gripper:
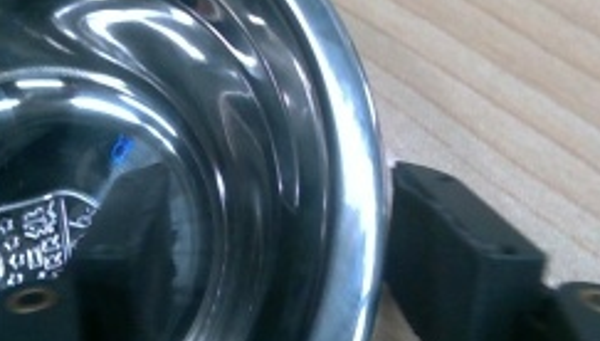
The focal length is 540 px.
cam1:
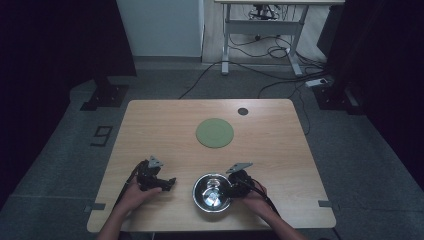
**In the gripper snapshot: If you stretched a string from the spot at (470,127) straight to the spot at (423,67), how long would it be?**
1.8 cm

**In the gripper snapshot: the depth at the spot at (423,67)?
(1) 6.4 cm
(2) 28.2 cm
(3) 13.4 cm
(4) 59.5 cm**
(3) 13.4 cm

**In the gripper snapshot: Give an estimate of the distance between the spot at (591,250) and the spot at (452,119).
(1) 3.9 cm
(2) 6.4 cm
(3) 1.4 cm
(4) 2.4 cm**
(1) 3.9 cm

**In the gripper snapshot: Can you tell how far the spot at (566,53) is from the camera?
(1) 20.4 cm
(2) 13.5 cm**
(2) 13.5 cm

